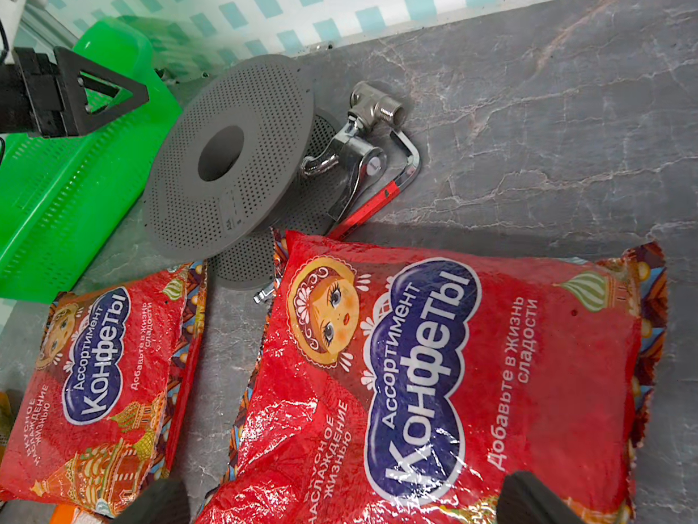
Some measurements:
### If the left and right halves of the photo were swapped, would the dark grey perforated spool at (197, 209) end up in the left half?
no

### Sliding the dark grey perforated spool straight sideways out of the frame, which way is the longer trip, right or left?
right

